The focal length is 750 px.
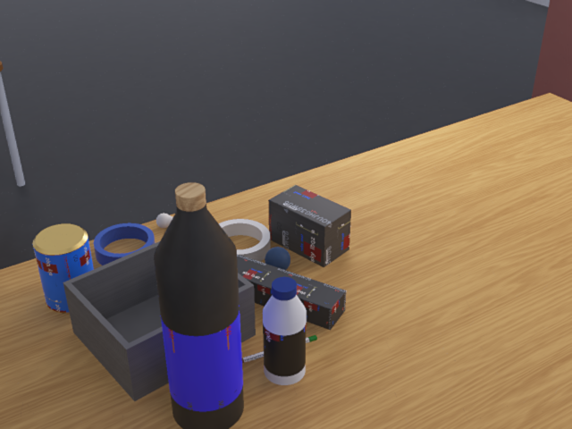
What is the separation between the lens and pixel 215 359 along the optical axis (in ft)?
2.71

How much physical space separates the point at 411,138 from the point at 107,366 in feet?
2.69

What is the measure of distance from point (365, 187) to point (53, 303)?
591mm

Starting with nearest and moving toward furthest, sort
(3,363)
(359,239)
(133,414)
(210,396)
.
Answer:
(210,396) < (133,414) < (3,363) < (359,239)

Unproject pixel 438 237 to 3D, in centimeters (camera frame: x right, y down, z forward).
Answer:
(25.0, 3.7, 123.2)

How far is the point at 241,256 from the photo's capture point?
1.12 m

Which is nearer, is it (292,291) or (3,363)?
(292,291)

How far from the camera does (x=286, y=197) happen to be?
1189 mm

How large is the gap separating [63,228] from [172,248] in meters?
0.36

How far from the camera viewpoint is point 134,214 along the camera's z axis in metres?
2.55

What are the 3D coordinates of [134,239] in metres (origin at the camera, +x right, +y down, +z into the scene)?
(-0.249, 0.040, 1.230)

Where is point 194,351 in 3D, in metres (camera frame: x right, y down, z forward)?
(-0.100, 0.149, 0.814)

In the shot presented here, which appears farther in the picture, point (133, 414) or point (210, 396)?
point (133, 414)

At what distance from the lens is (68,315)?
3.504 ft

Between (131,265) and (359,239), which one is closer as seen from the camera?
(131,265)

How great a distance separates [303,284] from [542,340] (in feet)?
1.10

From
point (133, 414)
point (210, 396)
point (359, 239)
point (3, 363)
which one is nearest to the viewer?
point (210, 396)

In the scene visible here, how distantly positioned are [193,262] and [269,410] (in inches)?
10.22

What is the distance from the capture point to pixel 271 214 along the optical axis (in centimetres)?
119.6

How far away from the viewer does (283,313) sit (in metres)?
0.90

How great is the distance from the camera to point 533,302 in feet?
3.58

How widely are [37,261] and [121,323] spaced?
144 millimetres

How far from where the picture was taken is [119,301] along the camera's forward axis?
3.475ft
